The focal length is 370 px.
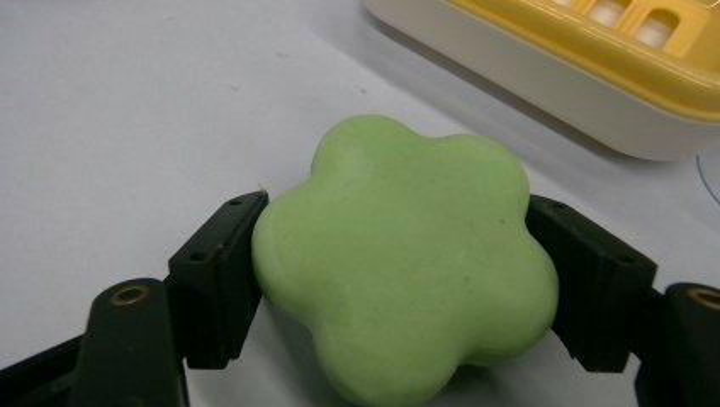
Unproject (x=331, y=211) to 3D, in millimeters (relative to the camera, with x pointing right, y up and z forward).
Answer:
(-5, -1, 69)

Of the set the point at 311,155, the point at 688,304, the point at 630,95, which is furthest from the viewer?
the point at 311,155

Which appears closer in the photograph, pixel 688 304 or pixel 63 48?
pixel 688 304

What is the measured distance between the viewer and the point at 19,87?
139 mm

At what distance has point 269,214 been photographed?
71 mm

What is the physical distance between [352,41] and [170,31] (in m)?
0.075

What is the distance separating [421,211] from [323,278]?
2.2 centimetres

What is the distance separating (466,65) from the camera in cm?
12.5

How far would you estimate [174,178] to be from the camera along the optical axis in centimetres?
12.0

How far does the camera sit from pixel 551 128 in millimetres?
124

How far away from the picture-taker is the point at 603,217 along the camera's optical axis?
0.110 m

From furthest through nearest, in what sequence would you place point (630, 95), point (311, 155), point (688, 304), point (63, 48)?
point (63, 48)
point (311, 155)
point (630, 95)
point (688, 304)

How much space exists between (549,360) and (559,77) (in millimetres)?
77

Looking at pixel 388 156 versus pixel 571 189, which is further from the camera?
pixel 571 189

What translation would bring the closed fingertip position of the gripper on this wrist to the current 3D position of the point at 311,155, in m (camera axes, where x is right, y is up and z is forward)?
(-0.025, 0.023, 0.010)

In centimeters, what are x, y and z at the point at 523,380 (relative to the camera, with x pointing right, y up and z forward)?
(4.2, -4.5, 9.3)

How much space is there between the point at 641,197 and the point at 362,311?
0.102 m

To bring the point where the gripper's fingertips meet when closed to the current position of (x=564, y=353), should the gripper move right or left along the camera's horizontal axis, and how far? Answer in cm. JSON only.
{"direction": "right", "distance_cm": 4.4}

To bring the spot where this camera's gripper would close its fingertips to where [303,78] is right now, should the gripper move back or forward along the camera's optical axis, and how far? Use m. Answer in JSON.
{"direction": "forward", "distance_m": 0.024}

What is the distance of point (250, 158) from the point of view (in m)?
0.123

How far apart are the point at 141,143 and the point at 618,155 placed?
16.0 centimetres

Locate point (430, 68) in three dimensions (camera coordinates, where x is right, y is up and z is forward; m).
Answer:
(0.026, 0.050, 0.136)

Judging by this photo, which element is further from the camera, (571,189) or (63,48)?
(63,48)

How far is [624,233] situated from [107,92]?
181 mm

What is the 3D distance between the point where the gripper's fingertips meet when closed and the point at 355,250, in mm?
47

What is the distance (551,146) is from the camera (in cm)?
12.1

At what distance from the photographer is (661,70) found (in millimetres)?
89
